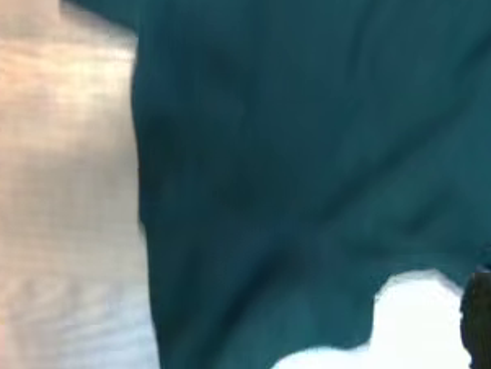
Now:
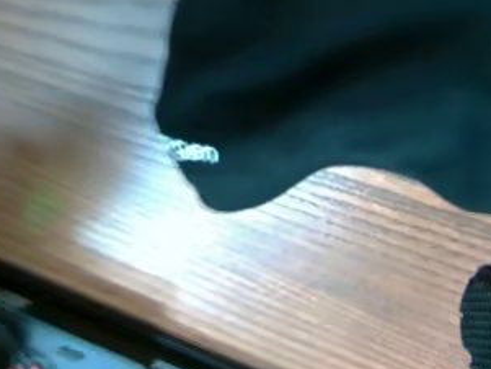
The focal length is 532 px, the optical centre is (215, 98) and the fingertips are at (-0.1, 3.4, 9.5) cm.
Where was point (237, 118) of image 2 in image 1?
[204, 352]
